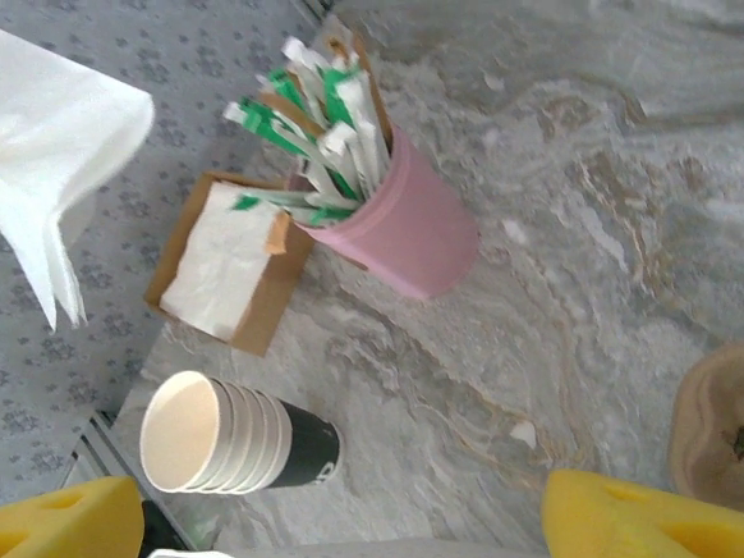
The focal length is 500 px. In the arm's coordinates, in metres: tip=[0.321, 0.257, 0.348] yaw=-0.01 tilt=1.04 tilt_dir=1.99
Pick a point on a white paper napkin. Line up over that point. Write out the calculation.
White paper napkin: at (55, 127)
Spot straight below the gripper: (621, 532)
Offset right in the image ~ -0.226 m
Offset up in the image ~ 0.241 m
Image right, in the arm's axes = (cos(yaw), sin(yaw)) = (cos(-0.01), sin(-0.01)) = (1.000, -0.010)
Image up, in the arm's axes = (-sin(yaw), cos(yaw)) = (0.010, 1.000)
Move = offset right * image right + offset up * image up = -0.226 * (1.000, -0.010) + 0.241 * (0.010, 1.000) = (-0.224, 0.243) m
Target = tip + move = (0.321, 0.257) + (-0.224, 0.243) = (0.097, 0.500) m
Length of the move = sqrt((-0.224)**2 + 0.243**2) = 0.330 m
Already lined up (within 0.02 m)? 0.330 >= 0.02, so no
